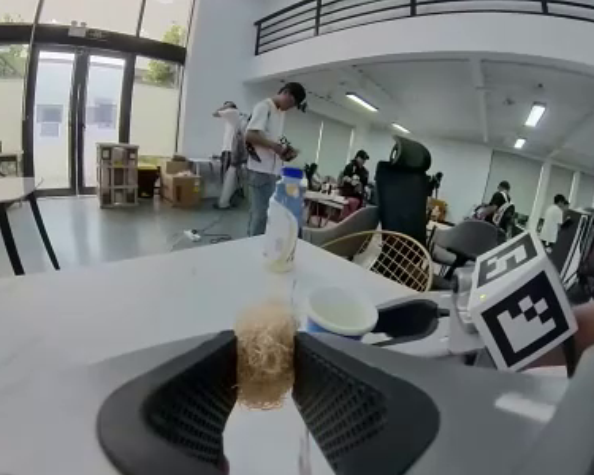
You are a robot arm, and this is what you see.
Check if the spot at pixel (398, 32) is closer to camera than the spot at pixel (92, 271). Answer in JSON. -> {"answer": false}
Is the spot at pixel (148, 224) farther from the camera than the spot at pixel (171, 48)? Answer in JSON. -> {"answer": false}
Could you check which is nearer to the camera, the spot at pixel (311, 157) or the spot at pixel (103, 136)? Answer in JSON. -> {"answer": "spot at pixel (103, 136)"}
